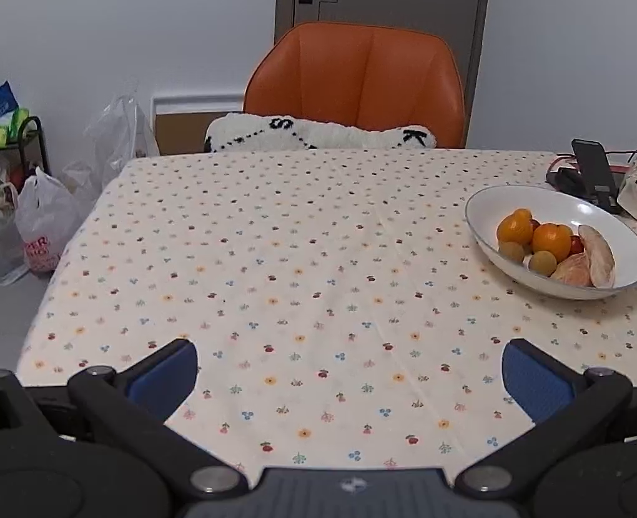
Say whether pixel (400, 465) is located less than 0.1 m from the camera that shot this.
no
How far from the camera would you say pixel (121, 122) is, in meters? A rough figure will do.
1.53 m
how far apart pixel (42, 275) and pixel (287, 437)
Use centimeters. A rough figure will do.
163 cm
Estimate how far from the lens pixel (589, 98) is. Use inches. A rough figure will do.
47 in
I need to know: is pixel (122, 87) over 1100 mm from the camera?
yes
